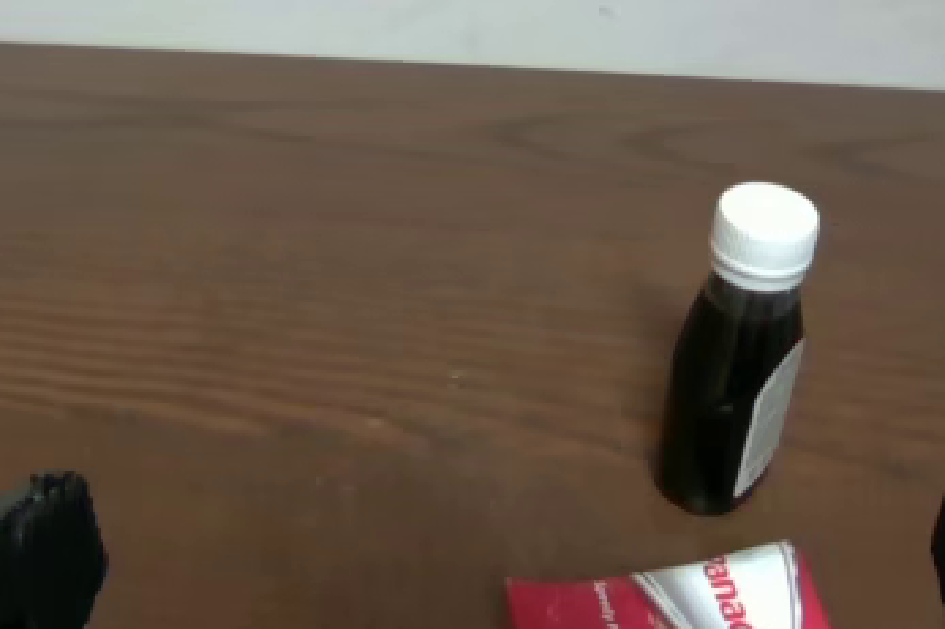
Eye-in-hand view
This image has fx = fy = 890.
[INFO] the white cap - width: 1 inch
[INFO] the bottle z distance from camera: 11 inches
